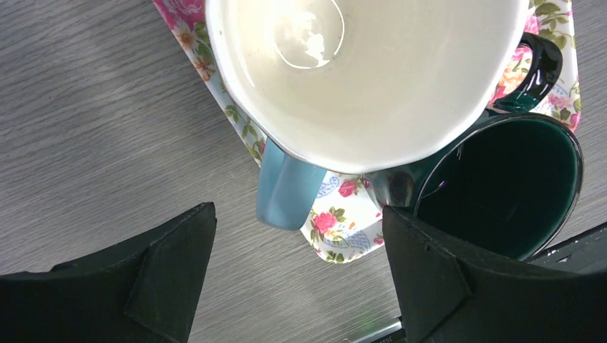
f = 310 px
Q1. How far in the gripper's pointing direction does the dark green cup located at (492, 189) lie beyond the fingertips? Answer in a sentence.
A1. The gripper's remaining advance to be level with the dark green cup located at (492, 189) is 26 millimetres.

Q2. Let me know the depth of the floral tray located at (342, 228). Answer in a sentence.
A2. The camera is separated from the floral tray located at (342, 228) by 236 millimetres.

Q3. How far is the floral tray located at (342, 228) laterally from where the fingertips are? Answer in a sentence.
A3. In the left-right direction, the floral tray located at (342, 228) is displaced from the claw by 32 millimetres to the right.

